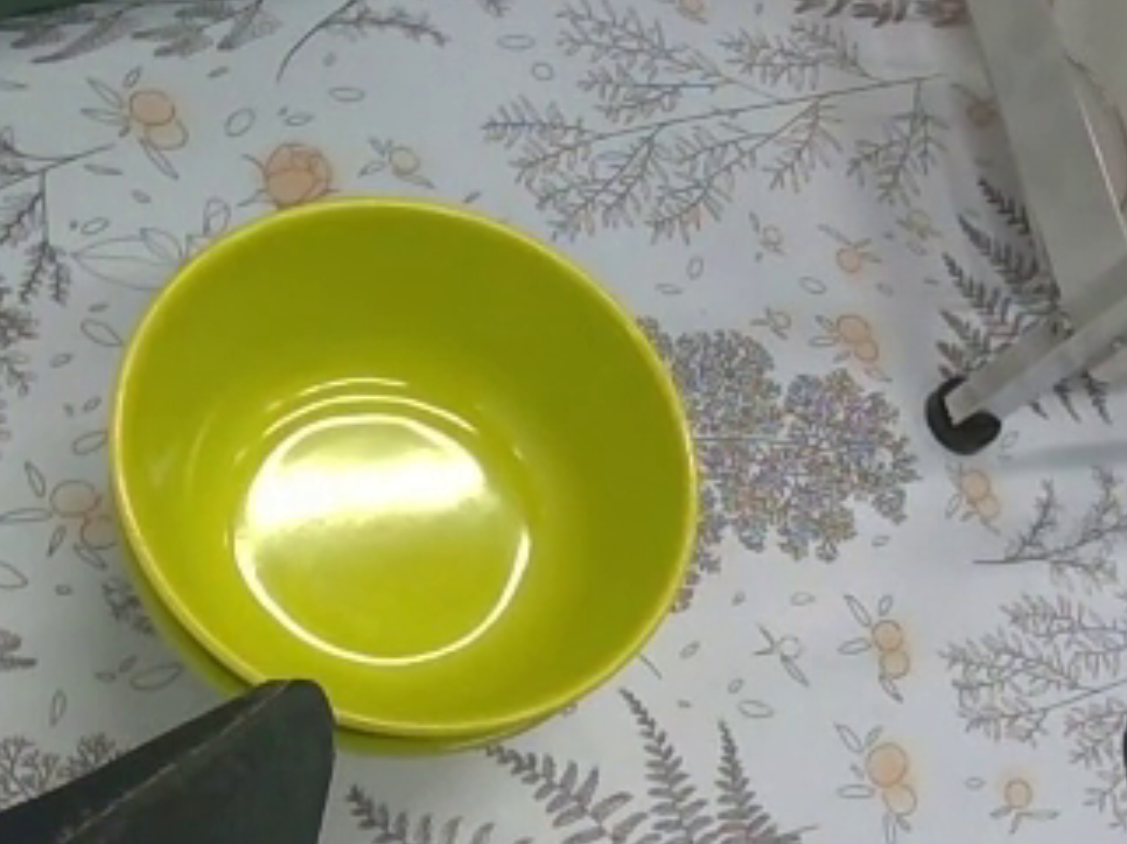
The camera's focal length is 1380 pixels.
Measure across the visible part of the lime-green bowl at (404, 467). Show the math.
True size ≈ 11.1 cm
Edges: (131, 343), (676, 590)
Size in pixels = √((676 - 131)² + (590 - 343)²) = 598 px
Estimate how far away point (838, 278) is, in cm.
42.0
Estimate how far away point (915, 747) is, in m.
0.380
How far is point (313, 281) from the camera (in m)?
0.288
